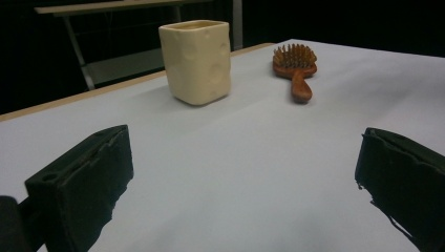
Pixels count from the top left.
A grasp on the cream square cup near [196, 62] requires a jaw opening of about 0.098 m.
Relative to the camera, the brown wooden hairbrush near [294, 70] sits at a depth of 0.414 m.
The straight-line distance between the brown wooden hairbrush near [294, 70] and the cream square cup near [196, 62] is 0.199 m.
From the lens, the cream square cup near [196, 62] is about 0.306 m away.
